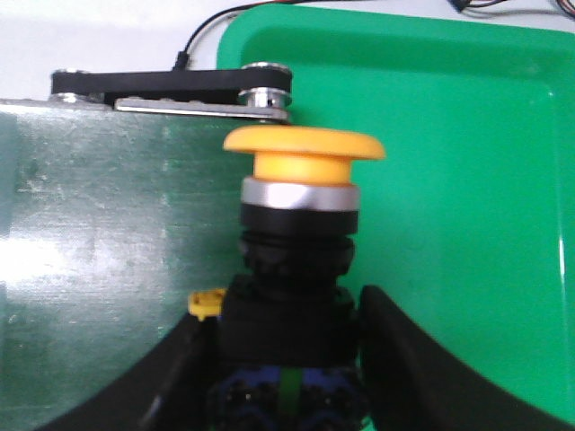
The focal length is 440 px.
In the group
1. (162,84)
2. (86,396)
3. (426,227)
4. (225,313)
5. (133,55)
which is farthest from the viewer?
(426,227)

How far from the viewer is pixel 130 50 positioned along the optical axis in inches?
10.66

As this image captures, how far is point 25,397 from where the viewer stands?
18.0 centimetres

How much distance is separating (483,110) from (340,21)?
12.4cm

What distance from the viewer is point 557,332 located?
11.94 inches

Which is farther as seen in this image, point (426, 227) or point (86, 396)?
point (426, 227)

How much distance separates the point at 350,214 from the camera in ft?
0.334

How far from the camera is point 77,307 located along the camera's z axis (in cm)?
18.7

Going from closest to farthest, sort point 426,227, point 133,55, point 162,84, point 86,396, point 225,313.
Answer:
1. point 225,313
2. point 86,396
3. point 162,84
4. point 133,55
5. point 426,227

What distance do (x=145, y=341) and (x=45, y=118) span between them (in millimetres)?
106

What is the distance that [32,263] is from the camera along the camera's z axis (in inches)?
7.31

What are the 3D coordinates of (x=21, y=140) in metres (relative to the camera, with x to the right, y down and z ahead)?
(-0.112, -0.028, 0.190)

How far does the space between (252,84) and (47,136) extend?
0.309ft

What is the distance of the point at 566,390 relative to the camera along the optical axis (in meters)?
0.299

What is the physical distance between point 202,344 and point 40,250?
127 millimetres

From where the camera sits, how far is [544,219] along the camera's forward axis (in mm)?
313

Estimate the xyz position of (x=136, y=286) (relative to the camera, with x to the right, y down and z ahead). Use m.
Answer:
(-0.065, 0.036, 0.193)

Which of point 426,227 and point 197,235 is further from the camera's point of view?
point 426,227

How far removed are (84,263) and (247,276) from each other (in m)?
0.108

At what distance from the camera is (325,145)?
0.312 feet

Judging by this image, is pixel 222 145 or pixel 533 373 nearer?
pixel 222 145

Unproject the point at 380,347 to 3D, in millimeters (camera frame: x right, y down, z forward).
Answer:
(20, 30, 94)

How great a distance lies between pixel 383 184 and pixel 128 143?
16.6 cm
